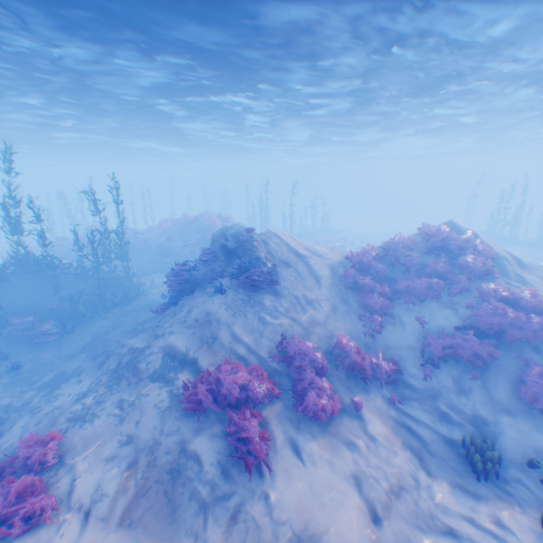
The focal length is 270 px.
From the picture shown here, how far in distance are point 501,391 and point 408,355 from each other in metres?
2.77

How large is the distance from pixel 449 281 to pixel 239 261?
937 cm

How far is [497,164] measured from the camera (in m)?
70.9

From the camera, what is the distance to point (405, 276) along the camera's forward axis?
12711 millimetres

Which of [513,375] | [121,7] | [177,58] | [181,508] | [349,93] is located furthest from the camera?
[349,93]

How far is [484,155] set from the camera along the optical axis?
174 ft

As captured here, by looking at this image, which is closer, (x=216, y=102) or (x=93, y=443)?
(x=93, y=443)

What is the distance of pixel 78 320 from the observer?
46.7ft

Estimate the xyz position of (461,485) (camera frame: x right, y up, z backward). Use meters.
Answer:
(4.85, -5.45, -6.91)

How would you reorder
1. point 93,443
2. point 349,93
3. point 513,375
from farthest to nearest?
1. point 349,93
2. point 513,375
3. point 93,443

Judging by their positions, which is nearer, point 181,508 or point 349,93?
point 181,508

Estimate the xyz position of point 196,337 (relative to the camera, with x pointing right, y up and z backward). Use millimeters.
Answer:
(-2694, -2359, -9742)

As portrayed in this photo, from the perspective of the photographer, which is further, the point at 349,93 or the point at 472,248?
the point at 349,93

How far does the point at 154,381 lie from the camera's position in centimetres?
858

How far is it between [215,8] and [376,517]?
16.0 metres

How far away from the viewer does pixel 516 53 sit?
13.4 meters

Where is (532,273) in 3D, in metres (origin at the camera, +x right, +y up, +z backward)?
(12.22, -0.10, -12.72)

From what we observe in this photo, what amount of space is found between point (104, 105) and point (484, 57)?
78.4 feet

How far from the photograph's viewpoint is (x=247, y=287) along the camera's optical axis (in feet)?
36.6

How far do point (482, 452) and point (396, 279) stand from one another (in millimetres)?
7076

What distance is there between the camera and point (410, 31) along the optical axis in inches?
451

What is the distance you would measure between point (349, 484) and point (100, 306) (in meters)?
15.0

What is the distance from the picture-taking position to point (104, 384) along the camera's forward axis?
9375 millimetres
